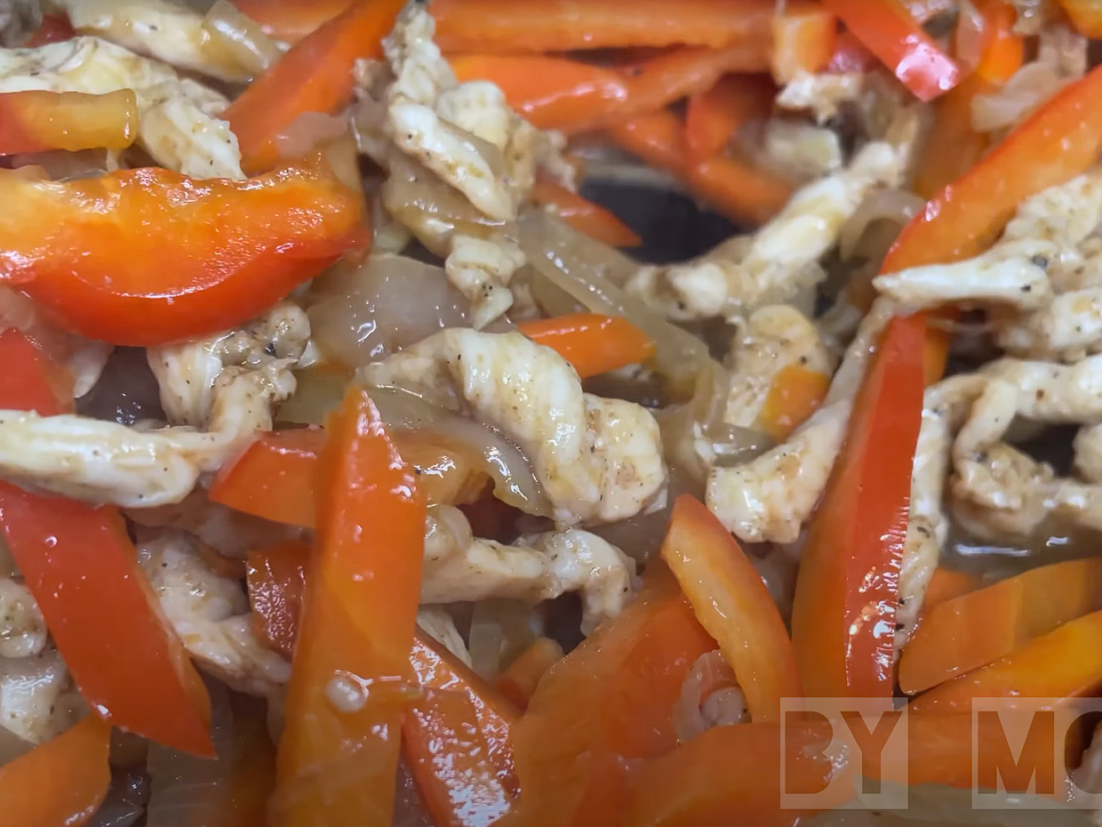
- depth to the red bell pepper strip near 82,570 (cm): 15.3
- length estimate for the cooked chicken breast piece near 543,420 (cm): 4.0
